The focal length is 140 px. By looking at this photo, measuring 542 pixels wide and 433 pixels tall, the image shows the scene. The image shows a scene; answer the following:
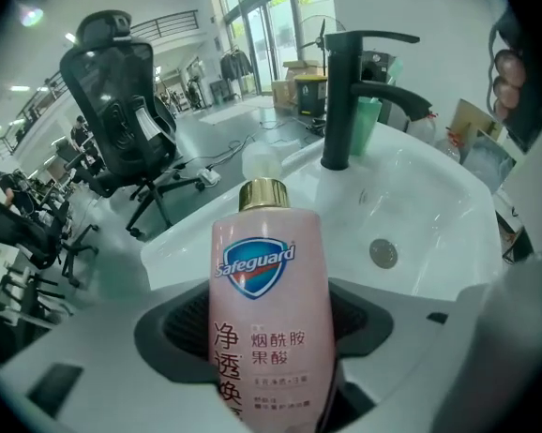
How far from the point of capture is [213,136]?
1.83 metres

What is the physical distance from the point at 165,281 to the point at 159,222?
3.614 feet

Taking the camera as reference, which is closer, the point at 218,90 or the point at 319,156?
the point at 319,156

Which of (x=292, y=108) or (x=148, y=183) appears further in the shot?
(x=292, y=108)

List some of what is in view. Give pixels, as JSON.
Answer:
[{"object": "pink Safeguard bottle", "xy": [271, 300]}, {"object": "office chairs", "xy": [123, 95]}]

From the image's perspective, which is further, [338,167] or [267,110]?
[267,110]

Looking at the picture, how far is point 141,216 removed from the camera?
39.62 inches

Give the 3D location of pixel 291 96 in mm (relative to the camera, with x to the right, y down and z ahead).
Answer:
(357, -2070, 1979)

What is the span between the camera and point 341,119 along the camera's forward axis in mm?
160

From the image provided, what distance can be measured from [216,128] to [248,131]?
0.74 meters

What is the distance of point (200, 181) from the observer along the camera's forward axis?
107.9 centimetres

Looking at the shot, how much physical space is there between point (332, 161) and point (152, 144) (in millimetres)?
862

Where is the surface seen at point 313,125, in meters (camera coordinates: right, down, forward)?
(0.536, -1.133, 1.540)

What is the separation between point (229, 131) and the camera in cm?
184.6

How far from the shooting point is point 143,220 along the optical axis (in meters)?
0.98

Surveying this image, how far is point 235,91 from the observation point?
12.643ft

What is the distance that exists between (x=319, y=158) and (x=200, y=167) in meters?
1.39

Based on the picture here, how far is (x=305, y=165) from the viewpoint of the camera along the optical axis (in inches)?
9.20
